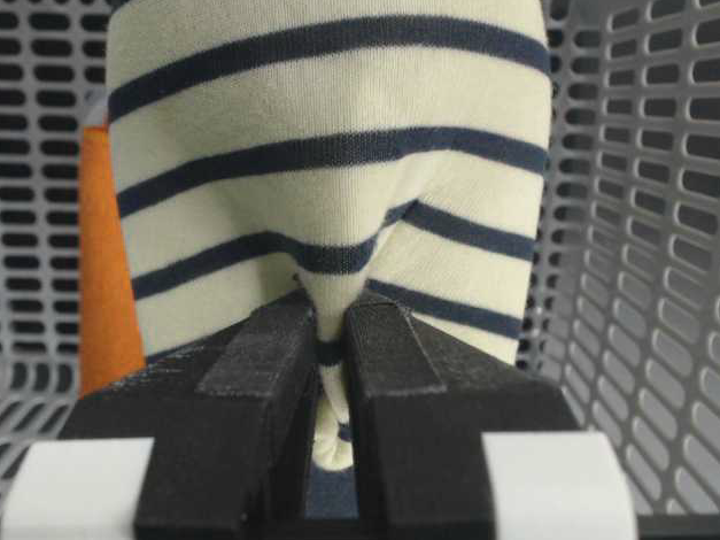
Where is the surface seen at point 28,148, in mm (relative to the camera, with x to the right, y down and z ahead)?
(-172, -63, 374)

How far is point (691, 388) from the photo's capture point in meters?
0.298

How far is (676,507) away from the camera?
317 mm

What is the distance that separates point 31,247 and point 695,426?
335 millimetres

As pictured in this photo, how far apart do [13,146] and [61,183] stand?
0.031 metres

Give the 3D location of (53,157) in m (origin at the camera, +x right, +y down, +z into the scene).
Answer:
(-0.157, -0.057, 0.370)

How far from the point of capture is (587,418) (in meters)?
0.377

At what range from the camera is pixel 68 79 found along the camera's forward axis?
358mm

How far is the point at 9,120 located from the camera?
14.41 inches

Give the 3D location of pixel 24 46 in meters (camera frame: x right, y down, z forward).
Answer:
(-0.160, -0.106, 0.343)

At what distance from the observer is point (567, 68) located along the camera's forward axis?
1.192ft

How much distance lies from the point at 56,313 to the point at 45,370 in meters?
0.043

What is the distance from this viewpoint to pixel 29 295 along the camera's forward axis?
1.313ft

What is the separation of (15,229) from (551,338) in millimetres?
298

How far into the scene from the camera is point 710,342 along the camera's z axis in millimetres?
285

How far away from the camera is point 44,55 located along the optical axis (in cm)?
35.1

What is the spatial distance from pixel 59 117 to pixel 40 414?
16.5cm
